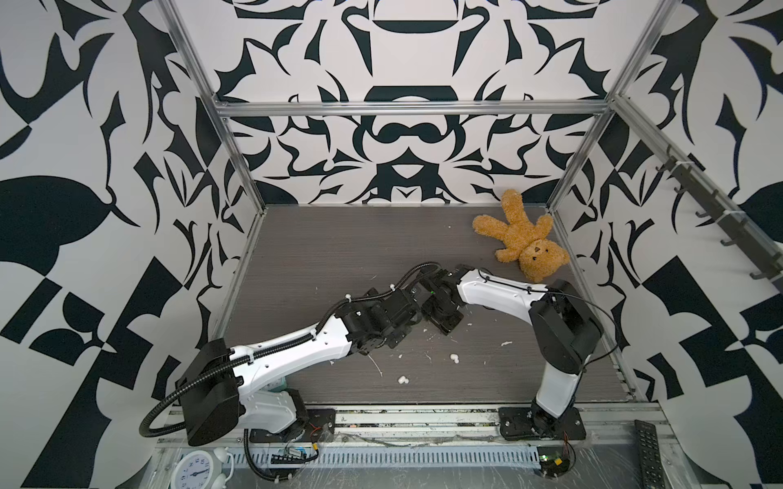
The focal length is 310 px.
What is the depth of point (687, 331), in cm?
68.8
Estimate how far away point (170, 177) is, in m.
0.783
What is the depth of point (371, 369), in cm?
84.7
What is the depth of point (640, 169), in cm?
84.9
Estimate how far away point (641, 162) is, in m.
0.845
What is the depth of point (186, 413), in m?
0.432
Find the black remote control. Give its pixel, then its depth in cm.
(652, 476), 68.6 cm
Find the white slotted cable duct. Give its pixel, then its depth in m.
(487, 456), 0.723 m
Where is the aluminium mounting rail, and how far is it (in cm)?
(381, 423), 77.2 cm
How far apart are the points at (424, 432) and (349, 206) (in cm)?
83.7
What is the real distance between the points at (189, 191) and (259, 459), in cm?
70.3
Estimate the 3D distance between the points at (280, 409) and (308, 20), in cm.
90.3
